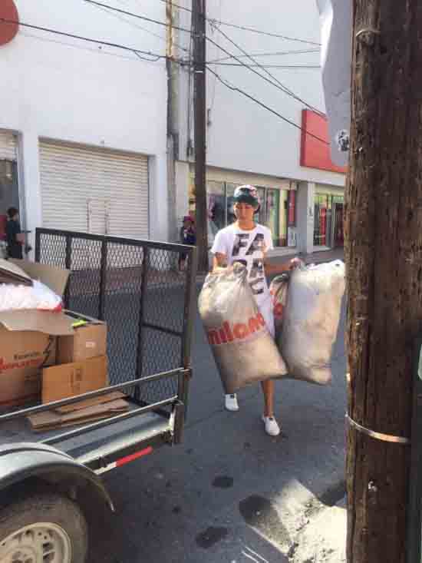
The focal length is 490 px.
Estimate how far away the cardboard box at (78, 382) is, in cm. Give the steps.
Edges: (41, 385), (107, 372)
Actual size ≈ 39.4 cm
Size in the image = sqrt((107 - 41)^2 + (385 - 372)^2) = 67 px
Depth = focal length * actual size / size in the image = 490 * 39.4 / 67 = 288.1 cm
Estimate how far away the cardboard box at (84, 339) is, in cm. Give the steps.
Edges: (57, 342), (107, 342)
Actual size ≈ 30.1 cm
Size in the image = 107 - 57 = 50 px
Depth = focal length * actual size / size in the image = 490 * 30.1 / 50 = 295.0 cm
